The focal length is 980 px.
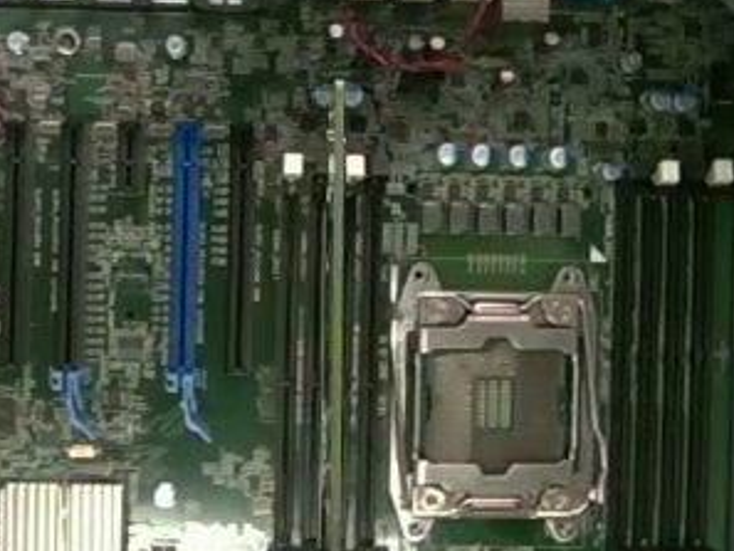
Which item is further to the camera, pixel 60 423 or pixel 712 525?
pixel 712 525

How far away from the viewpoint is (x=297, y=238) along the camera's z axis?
359 millimetres

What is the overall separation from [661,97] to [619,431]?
0.125 m

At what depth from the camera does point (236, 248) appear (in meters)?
0.348

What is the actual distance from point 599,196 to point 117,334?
0.187 metres

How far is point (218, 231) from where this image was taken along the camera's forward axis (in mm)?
356

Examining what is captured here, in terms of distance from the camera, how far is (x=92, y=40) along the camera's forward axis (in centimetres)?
34.7

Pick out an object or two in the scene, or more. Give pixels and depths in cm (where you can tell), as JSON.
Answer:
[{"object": "ram", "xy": [334, 324]}, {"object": "empty processor socket", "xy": [497, 399], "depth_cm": 36.9}]

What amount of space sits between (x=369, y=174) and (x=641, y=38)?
0.118m

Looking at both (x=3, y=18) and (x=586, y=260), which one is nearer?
(x=3, y=18)

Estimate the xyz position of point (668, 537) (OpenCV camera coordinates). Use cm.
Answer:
(11.2, 9.7, 37.9)

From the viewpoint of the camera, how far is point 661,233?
14.72 inches

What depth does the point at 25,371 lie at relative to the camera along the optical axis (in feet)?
1.150

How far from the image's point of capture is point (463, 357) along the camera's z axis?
14.43 inches

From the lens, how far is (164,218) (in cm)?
35.4

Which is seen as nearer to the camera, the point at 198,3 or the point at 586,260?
the point at 198,3

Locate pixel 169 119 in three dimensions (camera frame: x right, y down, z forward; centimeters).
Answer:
(-7.3, -5.8, 35.2)

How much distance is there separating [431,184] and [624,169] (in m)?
0.073
